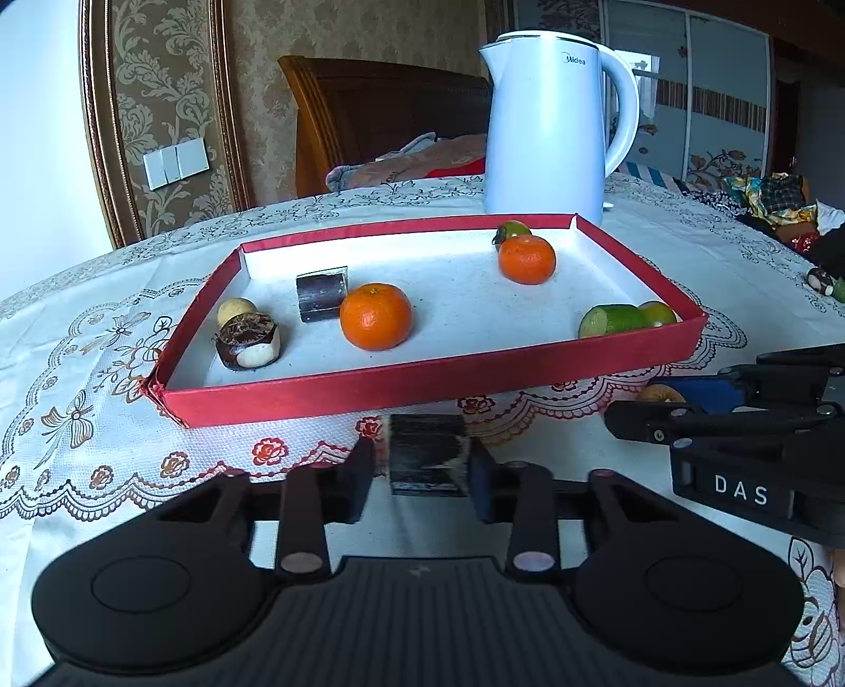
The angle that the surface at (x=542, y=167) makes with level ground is 84 degrees.
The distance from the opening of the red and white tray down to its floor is 3.0 cm.
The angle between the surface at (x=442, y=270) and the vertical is 89 degrees.
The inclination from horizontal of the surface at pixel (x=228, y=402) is 77 degrees.
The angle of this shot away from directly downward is 55 degrees.
